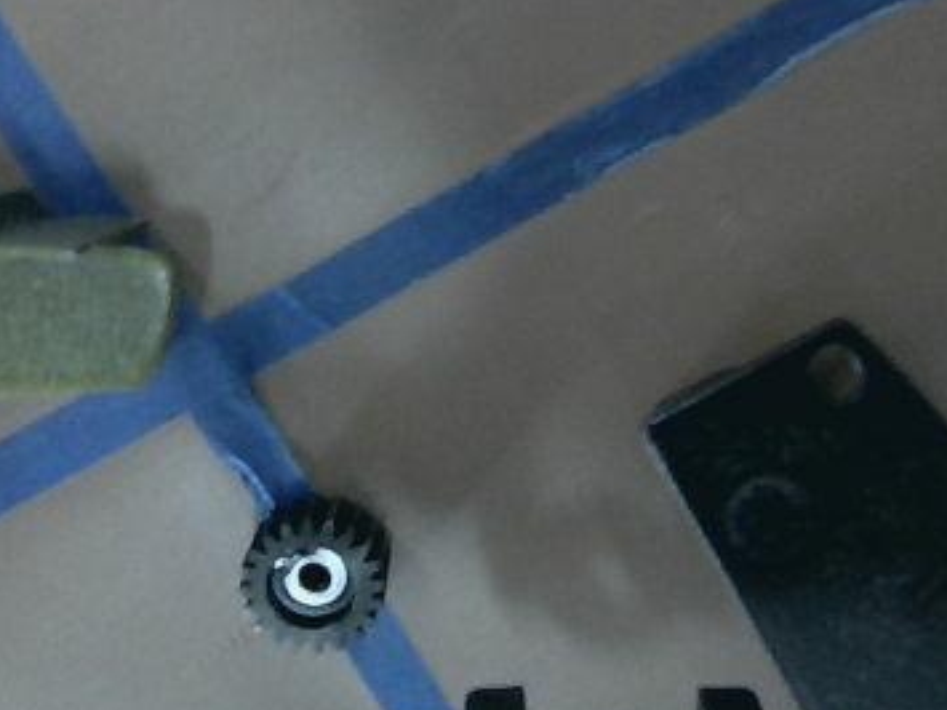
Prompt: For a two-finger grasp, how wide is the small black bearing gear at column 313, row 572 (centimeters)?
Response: approximately 2.1 cm

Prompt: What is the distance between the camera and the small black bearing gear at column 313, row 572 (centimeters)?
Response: approximately 18.4 cm

